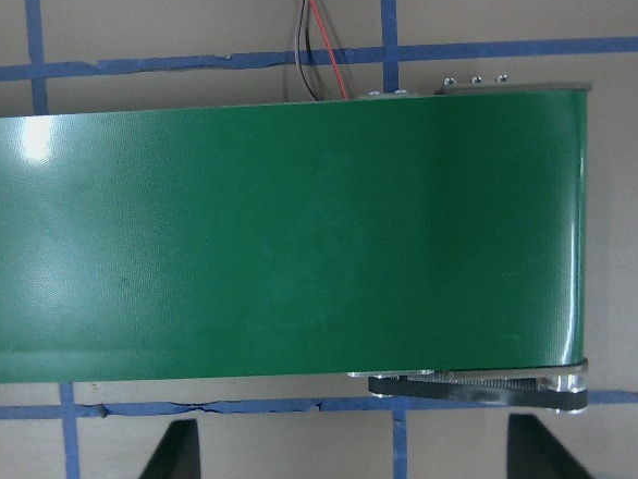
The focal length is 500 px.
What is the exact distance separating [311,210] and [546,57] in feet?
0.636

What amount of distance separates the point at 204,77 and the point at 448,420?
29.1 centimetres

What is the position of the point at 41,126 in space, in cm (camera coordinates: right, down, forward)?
(-14.7, -6.0, 26.7)

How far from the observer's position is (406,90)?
334 millimetres

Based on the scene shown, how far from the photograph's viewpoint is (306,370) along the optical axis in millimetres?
280

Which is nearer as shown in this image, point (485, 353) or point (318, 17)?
point (485, 353)

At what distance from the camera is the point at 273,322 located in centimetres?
27.9

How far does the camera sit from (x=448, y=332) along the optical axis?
279 mm

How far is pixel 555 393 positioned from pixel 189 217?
0.744 ft

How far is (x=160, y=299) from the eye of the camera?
27.8cm

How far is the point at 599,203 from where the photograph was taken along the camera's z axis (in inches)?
13.47

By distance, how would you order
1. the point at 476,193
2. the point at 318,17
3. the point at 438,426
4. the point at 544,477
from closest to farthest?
the point at 544,477, the point at 476,193, the point at 318,17, the point at 438,426

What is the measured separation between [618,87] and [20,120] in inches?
14.36

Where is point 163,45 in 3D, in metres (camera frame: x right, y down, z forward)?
(-0.102, -0.128, 0.332)

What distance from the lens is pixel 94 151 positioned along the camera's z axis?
26.9 centimetres

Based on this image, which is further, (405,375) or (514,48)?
(514,48)

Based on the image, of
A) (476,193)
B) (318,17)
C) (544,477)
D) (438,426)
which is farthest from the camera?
(438,426)

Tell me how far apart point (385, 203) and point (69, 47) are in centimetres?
23.6

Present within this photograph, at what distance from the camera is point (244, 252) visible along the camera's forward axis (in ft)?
0.904

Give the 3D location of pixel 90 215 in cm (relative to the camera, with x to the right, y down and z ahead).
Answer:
(-12.5, -1.3, 27.4)

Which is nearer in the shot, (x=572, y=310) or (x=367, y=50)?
(x=572, y=310)

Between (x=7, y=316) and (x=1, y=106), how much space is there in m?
0.150

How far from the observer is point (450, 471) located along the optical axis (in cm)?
36.3
